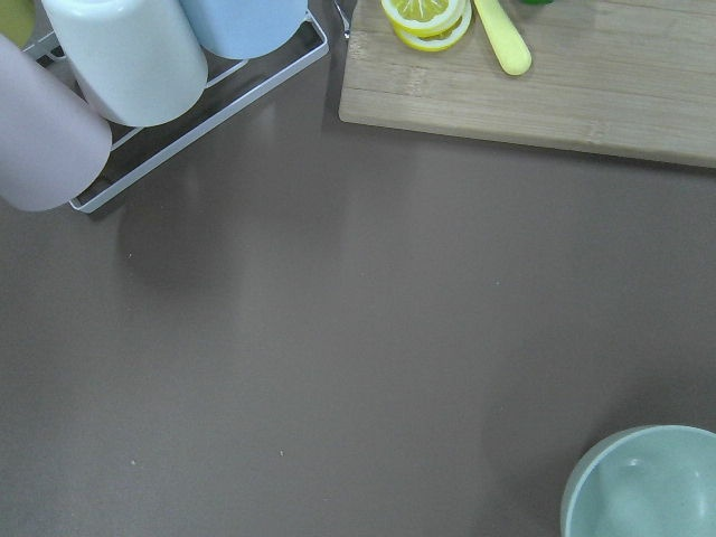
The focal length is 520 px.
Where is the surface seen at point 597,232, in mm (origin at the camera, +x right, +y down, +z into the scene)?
(176, -29, 383)

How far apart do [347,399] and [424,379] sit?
2.29 inches

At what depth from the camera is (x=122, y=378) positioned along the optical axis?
386 millimetres

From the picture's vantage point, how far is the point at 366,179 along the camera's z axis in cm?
39.1

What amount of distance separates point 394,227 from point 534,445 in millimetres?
187

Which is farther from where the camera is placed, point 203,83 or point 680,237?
point 680,237

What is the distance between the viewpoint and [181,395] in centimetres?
38.3

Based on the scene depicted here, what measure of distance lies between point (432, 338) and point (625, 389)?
14.3 centimetres

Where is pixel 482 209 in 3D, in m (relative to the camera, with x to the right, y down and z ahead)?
(0.092, -0.046, 0.387)

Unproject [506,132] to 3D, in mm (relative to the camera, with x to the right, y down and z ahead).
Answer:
(107, -101, 377)

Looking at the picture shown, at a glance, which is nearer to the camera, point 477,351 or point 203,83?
point 203,83

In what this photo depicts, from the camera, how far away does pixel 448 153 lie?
39.1 cm

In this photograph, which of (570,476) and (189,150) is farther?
(189,150)

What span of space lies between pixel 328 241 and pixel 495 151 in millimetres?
142

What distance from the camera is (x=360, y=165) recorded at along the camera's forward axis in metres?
0.392

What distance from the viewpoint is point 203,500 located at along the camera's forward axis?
377 millimetres

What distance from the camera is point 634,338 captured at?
376 mm

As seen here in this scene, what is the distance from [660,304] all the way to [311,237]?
260 mm

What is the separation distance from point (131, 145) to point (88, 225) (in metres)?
0.069

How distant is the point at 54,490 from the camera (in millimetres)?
381

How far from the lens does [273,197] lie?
15.46 inches
